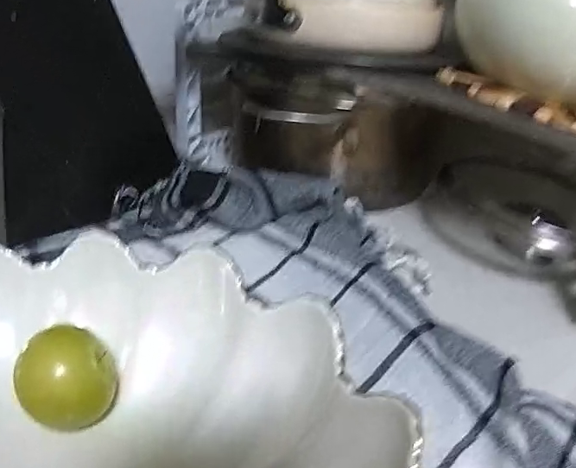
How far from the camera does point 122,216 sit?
1.319ft

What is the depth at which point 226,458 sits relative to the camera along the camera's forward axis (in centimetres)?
21.1

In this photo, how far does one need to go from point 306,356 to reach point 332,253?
0.164 m

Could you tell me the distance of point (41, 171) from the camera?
350mm

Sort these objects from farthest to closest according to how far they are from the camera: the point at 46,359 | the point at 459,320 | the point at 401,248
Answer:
the point at 401,248 → the point at 459,320 → the point at 46,359

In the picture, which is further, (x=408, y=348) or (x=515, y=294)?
(x=515, y=294)

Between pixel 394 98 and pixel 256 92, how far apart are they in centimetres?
11.2

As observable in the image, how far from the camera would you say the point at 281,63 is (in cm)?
41.9

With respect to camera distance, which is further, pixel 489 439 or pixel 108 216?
pixel 108 216

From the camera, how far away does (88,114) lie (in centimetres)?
36.2

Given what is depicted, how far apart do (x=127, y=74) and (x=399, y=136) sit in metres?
0.218

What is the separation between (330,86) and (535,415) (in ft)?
0.913

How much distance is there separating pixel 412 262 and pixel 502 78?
15.4cm

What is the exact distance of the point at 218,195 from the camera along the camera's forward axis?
400 mm

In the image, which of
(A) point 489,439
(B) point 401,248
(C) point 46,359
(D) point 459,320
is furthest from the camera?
(B) point 401,248

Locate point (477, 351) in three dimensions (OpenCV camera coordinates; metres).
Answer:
(0.104, 0.061, 0.274)

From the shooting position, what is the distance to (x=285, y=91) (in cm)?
42.1

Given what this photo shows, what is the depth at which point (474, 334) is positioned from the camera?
325 mm

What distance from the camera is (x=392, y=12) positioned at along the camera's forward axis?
391 millimetres

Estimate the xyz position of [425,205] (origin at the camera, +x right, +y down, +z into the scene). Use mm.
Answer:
(126, -30, 484)

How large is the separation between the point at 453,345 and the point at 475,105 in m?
0.159

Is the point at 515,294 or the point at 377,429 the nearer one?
the point at 377,429

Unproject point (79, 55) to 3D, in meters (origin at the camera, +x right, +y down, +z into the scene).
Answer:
(-0.141, -0.131, 0.339)
